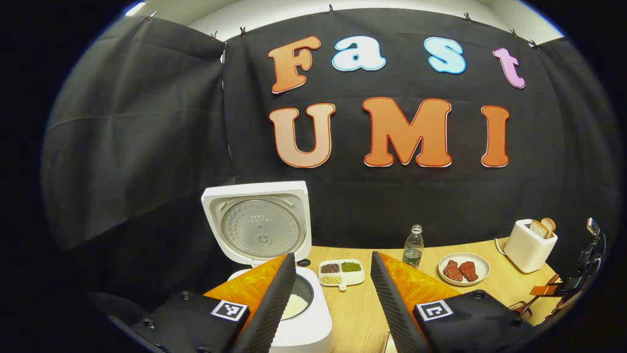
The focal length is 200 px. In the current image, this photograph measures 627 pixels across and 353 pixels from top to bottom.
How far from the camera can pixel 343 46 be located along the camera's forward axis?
0.697m

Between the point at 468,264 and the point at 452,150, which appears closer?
the point at 468,264

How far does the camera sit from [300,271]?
1.506ft

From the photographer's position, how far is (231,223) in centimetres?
42.9

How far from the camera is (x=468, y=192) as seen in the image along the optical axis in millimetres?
610

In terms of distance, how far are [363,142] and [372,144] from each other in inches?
1.63

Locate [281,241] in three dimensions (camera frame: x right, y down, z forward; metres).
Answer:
(-0.084, 0.186, 0.465)

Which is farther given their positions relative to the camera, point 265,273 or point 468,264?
point 468,264

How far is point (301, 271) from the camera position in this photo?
45.9 cm

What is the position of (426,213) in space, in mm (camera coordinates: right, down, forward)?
(475, 180, 712)

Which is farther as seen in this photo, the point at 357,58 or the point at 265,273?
the point at 357,58

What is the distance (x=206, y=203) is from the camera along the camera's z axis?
0.386 meters

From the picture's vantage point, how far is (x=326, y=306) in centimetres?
32.2

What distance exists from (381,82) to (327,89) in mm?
237

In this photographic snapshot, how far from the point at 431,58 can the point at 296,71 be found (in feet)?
2.039

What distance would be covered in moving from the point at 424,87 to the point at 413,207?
57.1 centimetres

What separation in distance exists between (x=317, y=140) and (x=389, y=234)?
1.897 ft

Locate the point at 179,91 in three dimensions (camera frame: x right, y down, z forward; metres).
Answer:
(-0.637, -0.437, 0.665)

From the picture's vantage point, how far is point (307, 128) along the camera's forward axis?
0.848m

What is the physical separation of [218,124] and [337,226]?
85.9 cm

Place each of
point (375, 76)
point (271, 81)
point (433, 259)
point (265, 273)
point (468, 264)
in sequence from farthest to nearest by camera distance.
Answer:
point (271, 81), point (375, 76), point (433, 259), point (468, 264), point (265, 273)

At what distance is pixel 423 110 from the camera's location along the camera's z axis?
2.068 ft

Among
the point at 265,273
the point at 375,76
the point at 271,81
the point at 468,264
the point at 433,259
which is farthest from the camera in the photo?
the point at 271,81
